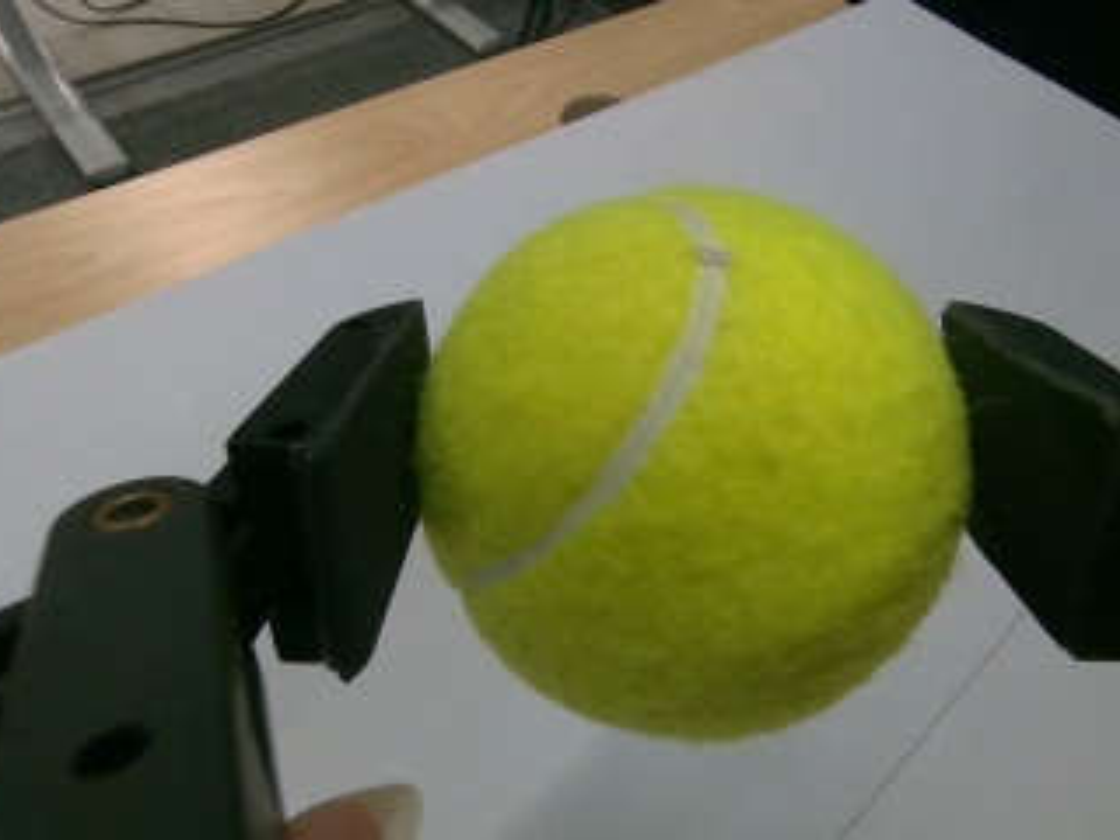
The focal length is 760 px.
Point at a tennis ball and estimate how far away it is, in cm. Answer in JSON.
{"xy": [691, 439], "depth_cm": 6.1}
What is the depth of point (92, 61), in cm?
150.6
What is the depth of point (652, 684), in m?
0.071
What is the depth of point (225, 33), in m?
1.624
